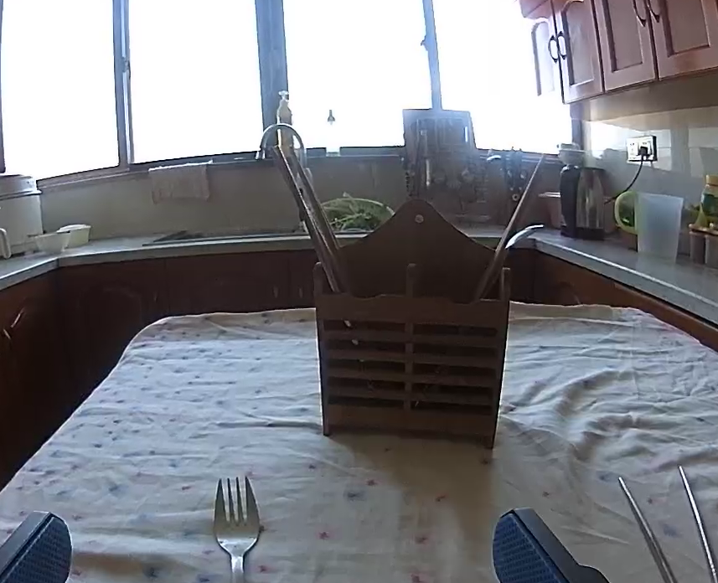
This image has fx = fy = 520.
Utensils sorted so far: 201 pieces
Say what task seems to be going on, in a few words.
Putting utensils into a holder
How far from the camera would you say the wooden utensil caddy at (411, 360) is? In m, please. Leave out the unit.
0.39
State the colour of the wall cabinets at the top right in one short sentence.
The wall cabinets are reddish brown.
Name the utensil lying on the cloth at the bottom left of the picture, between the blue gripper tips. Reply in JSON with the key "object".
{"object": "fork"}
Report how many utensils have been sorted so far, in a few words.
201 pieces
